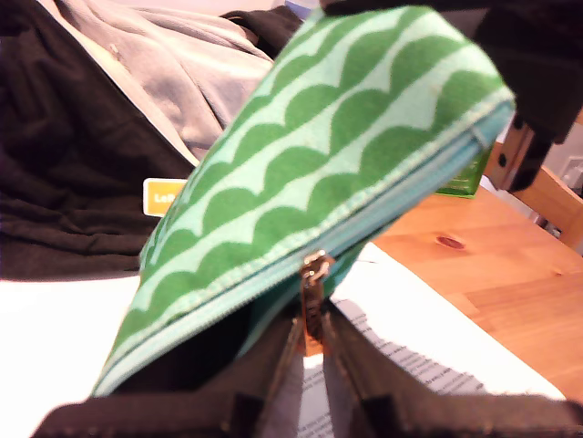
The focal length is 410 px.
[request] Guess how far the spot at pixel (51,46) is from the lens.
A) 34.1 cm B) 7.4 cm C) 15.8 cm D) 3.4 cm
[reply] A
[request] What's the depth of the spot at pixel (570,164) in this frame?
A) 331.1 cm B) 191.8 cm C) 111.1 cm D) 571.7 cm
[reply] C
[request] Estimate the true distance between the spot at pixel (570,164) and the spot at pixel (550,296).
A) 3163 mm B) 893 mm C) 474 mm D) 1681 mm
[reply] B
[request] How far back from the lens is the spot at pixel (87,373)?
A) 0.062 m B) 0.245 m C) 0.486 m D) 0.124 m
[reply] B
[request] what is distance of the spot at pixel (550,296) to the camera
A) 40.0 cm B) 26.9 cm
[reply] A
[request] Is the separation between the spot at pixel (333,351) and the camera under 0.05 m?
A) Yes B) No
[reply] B
